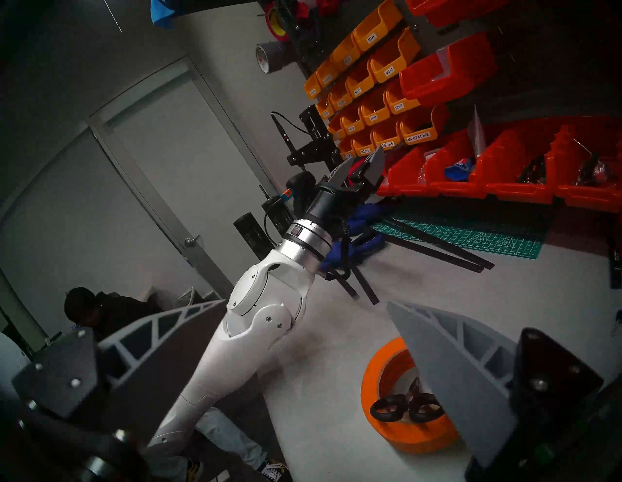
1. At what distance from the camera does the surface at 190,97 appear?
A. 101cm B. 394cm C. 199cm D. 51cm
C
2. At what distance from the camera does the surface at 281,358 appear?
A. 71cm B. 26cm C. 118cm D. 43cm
D
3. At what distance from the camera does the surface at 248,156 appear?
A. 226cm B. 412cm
A
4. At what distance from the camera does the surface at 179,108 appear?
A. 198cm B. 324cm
A
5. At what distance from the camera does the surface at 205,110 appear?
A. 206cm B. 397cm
A
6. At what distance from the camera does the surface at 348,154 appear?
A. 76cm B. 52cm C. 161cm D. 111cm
A
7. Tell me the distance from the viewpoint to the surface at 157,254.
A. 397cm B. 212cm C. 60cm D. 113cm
B
